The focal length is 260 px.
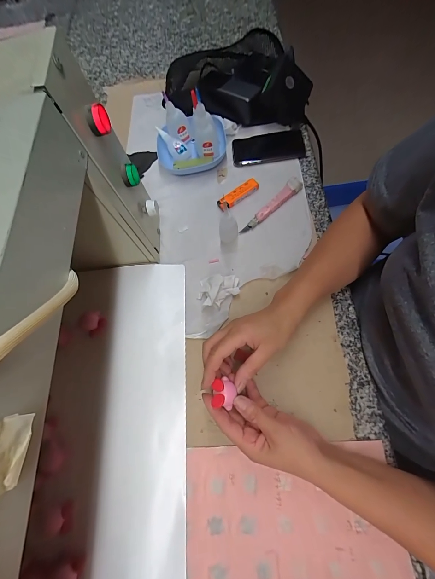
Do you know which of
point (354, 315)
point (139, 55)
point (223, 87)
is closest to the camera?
point (354, 315)

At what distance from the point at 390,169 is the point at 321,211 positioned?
0.465 ft

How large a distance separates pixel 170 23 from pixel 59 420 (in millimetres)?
1027

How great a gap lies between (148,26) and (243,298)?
34.48 inches

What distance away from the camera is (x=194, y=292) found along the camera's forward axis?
0.432 meters

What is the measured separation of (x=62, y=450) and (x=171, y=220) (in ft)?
1.285

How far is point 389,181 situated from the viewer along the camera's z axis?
316 millimetres

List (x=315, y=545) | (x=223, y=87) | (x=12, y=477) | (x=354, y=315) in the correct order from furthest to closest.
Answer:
(x=223, y=87) > (x=354, y=315) > (x=315, y=545) > (x=12, y=477)

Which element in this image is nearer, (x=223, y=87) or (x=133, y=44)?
(x=223, y=87)

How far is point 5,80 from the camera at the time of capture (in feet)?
0.729

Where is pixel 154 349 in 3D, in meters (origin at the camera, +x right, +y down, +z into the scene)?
(-0.098, 0.093, 0.406)

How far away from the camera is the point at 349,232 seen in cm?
36.2

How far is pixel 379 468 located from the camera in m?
0.301

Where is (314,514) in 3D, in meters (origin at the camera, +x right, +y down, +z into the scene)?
(0.115, 0.268, 0.311)

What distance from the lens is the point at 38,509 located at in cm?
31.6

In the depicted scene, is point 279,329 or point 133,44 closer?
point 279,329

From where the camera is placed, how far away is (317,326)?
38.9 centimetres

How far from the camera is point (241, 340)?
0.310m

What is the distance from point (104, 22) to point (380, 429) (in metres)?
1.246

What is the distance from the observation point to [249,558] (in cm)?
30.6

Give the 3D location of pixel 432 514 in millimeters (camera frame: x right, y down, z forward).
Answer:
(214, 225, 261)

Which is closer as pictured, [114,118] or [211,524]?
[211,524]

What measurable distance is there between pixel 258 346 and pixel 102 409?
24.6cm
